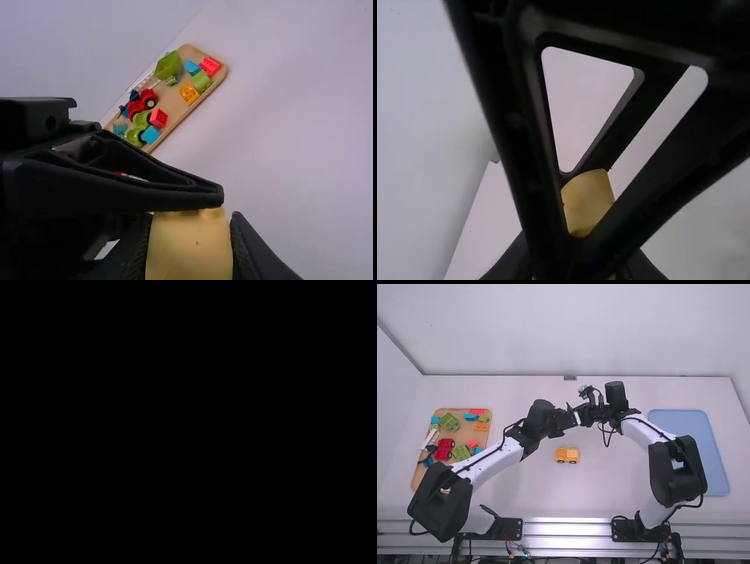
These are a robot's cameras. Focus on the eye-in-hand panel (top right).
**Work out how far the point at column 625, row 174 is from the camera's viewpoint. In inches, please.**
10.8 in.

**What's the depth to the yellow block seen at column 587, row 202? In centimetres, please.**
7.6 cm.

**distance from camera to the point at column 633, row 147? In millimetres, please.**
276 mm.

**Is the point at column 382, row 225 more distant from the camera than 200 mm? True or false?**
True.

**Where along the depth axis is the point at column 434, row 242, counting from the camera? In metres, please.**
0.419 m.

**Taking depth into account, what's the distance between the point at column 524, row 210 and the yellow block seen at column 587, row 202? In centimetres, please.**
3.3 cm.

